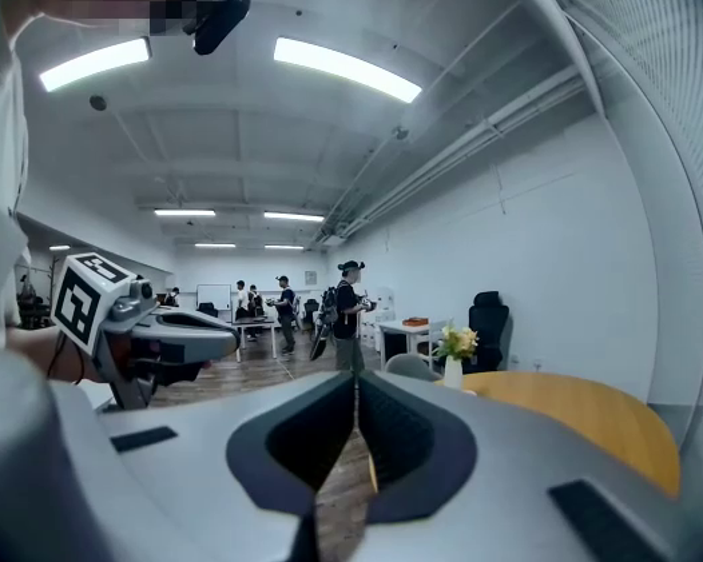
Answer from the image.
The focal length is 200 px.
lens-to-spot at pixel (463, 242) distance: 2.52 m
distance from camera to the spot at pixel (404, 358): 1.26 m
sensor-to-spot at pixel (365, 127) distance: 2.58 m
